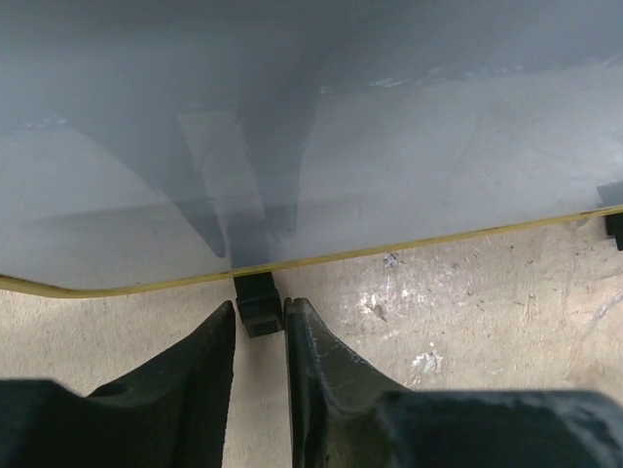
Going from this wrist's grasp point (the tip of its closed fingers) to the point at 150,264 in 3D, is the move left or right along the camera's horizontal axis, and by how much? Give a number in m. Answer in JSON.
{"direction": "left", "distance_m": 0.028}

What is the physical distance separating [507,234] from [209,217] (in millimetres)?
130

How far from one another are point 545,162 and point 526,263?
0.317 feet

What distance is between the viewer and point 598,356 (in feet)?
0.603

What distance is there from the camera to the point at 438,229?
0.425 feet

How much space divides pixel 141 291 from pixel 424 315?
0.359ft

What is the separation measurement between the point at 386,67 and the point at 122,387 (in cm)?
6.8

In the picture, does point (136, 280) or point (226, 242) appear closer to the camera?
point (226, 242)

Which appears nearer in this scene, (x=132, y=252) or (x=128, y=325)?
(x=132, y=252)

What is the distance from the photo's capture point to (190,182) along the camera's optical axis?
0.070 m

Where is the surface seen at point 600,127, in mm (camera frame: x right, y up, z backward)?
(52, 19, -77)

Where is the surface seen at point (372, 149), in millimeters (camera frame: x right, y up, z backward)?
(10, 14, -70)

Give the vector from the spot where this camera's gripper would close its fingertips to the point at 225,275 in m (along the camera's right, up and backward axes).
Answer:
(-0.013, 0.011, 0.006)

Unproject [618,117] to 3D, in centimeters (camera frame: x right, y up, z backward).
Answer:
(5.3, 2.0, -7.4)

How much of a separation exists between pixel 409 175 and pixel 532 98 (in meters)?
0.026

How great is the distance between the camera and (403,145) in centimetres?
7.1

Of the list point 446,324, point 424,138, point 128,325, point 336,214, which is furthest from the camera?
point 446,324

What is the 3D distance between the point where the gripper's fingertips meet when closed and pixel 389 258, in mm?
52

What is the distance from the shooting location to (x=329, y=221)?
104 millimetres

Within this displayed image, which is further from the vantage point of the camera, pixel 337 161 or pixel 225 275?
pixel 225 275

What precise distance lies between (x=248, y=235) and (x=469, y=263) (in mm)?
103

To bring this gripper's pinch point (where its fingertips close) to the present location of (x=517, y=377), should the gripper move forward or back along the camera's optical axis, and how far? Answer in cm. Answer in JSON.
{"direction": "forward", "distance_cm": 3.1}

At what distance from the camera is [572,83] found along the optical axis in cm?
6.1

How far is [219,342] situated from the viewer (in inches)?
4.21

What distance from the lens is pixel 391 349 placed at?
16.8 centimetres

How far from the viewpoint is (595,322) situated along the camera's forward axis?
182 millimetres

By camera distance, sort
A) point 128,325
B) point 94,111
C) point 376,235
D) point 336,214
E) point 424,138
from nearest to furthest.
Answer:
point 94,111, point 424,138, point 336,214, point 376,235, point 128,325
